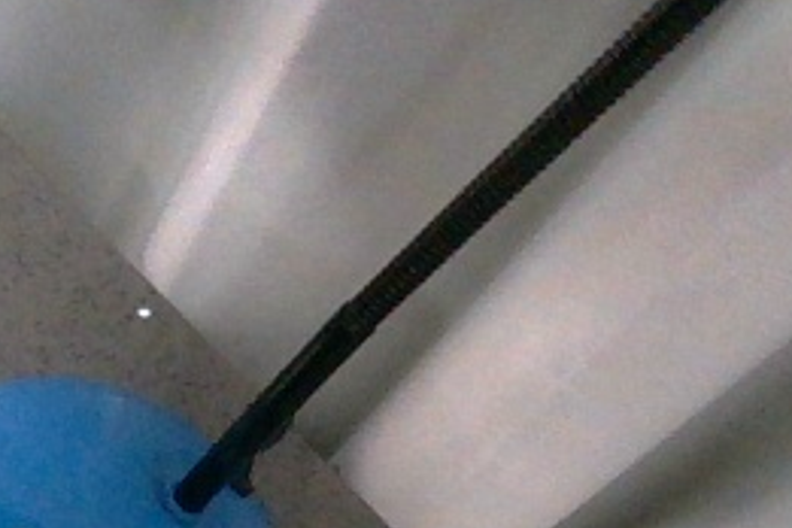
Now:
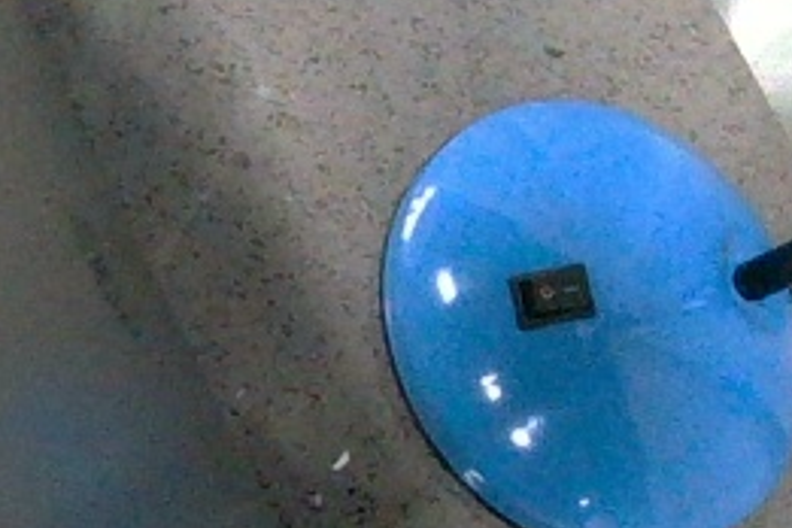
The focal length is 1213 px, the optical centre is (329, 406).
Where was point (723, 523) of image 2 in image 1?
out of view
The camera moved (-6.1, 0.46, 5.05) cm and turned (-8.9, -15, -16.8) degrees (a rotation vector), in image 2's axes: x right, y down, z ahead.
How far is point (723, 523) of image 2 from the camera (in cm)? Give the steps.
In image 1: out of view, so can't triangulate
Estimated depth: about 34.5 cm
